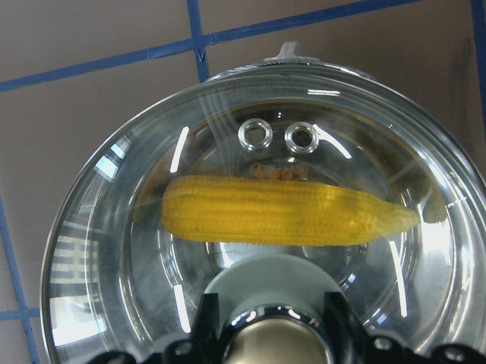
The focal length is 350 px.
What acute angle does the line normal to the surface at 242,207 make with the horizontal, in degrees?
78
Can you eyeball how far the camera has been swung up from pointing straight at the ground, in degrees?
10
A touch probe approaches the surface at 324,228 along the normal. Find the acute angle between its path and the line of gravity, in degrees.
12
